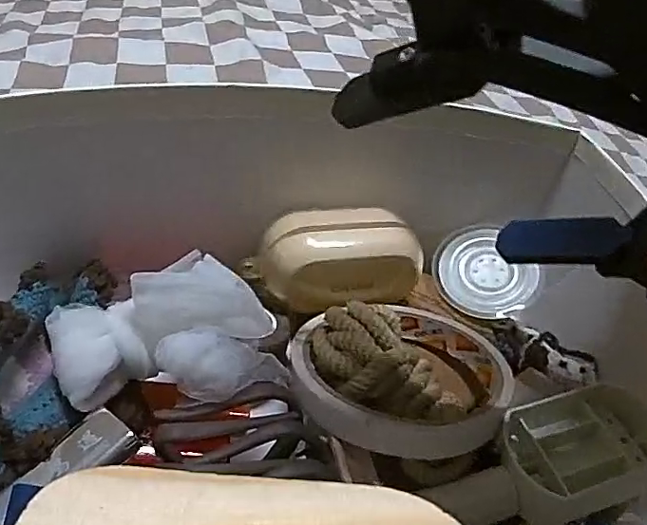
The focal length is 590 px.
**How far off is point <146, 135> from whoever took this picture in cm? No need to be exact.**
Maybe 21 centimeters.

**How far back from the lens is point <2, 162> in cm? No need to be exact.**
Looks like 20 centimeters.

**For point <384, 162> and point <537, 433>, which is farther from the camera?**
Point <384, 162>, I'd say.

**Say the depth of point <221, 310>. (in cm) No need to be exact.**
About 19 centimeters.

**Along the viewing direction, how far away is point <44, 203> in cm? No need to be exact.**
I'd estimate 21 centimeters.

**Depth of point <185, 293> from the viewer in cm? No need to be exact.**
It's about 19 centimeters away.

